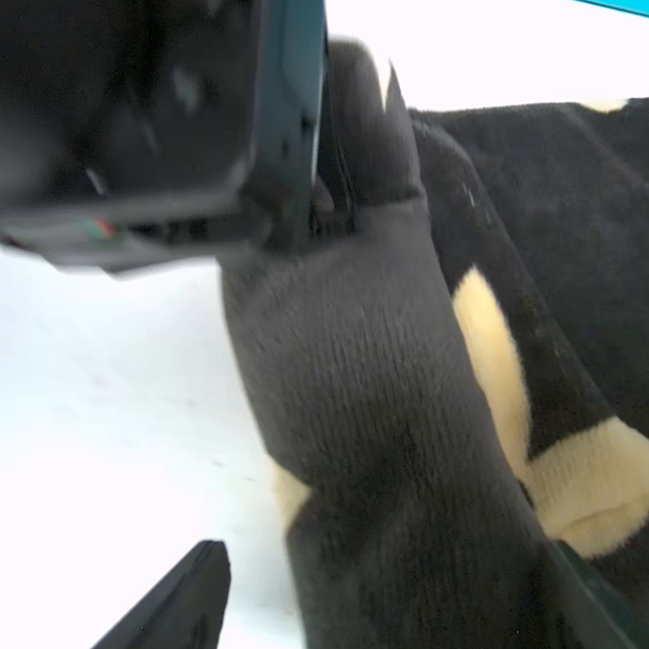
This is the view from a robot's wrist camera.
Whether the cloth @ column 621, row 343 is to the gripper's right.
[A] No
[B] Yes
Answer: B
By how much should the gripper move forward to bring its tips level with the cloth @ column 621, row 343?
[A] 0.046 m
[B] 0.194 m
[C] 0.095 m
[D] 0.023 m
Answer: C
